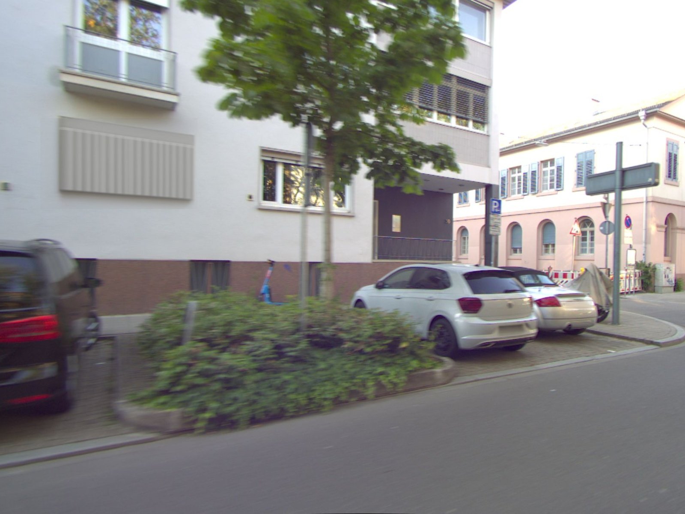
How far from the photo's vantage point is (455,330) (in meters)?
6.23

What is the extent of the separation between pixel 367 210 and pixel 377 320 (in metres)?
7.30

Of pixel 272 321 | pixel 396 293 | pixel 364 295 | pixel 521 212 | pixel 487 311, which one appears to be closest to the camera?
pixel 272 321

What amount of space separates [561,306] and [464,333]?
2.83 metres

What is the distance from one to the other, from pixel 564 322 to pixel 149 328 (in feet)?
23.5

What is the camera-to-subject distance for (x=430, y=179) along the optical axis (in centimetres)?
1515

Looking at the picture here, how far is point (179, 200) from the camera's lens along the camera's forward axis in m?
10.1

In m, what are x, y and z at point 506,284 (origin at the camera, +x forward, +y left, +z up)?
(6.47, -2.58, -0.42)

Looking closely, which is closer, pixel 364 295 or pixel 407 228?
pixel 364 295

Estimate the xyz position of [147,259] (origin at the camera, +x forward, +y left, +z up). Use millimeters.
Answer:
(9810, 4381, -54)

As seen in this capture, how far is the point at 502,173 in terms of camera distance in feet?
93.3

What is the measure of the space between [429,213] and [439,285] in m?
10.5

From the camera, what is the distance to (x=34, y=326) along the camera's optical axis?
3740 millimetres

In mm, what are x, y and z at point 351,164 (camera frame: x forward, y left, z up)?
(7900, -173, 1668)

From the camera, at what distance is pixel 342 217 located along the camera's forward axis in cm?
1216

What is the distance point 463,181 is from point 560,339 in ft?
28.1

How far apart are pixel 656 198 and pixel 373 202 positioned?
15733 mm

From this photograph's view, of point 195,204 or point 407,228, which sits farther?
point 407,228

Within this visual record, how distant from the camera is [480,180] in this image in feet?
49.7

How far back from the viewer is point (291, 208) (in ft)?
37.5

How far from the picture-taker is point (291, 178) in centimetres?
1661

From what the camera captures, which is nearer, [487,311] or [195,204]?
[487,311]

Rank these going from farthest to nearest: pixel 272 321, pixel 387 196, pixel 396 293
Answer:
pixel 387 196 → pixel 396 293 → pixel 272 321
